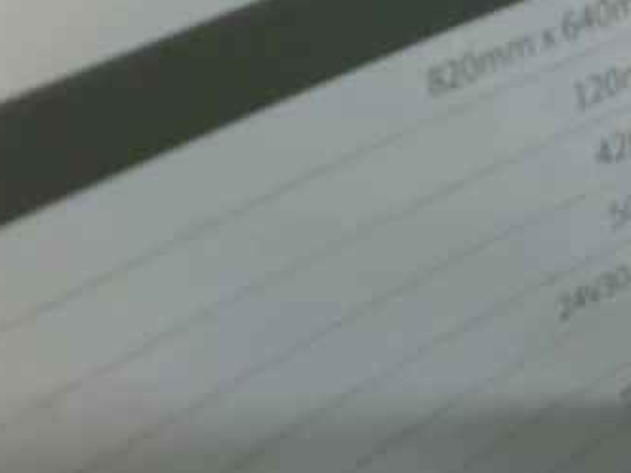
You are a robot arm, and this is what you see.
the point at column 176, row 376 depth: 9 cm
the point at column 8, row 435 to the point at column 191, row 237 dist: 2 cm
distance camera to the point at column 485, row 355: 10 cm
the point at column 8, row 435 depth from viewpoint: 8 cm
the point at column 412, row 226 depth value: 10 cm
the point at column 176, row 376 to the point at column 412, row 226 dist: 2 cm
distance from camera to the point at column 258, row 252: 9 cm
